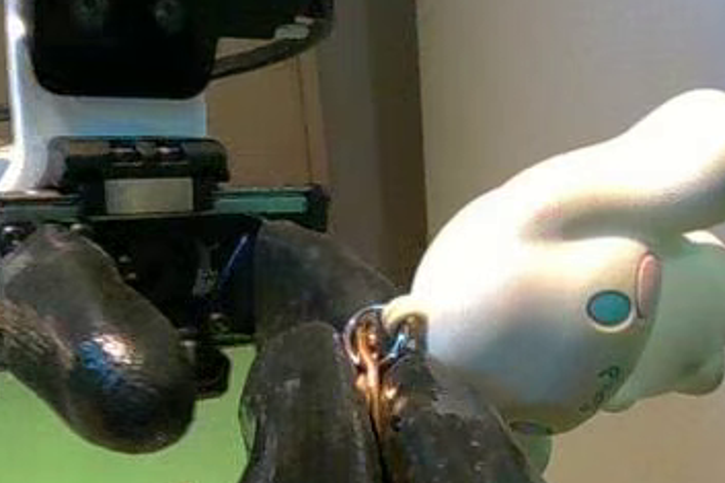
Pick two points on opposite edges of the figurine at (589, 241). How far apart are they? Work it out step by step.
Physical size ≈ 3.5 cm
Edge pixels: (549, 158), (663, 393)
Size in pixels = sqrt((663 - 549)^2 + (393 - 158)^2) = 261 px
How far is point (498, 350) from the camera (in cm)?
9.8
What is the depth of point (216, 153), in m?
0.174
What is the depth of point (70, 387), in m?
0.117
